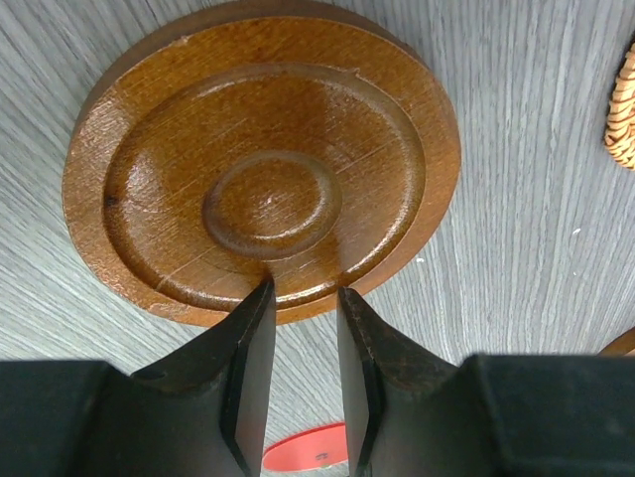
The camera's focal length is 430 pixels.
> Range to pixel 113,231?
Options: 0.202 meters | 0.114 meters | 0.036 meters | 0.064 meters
0.114 meters
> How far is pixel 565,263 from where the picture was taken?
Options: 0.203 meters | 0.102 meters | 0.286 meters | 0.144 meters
0.203 meters
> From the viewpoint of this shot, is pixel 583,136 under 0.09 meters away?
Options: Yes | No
No
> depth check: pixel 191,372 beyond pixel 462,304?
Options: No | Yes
No
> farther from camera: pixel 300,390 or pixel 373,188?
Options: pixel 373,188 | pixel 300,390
pixel 300,390
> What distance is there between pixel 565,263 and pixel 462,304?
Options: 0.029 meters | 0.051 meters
0.051 meters
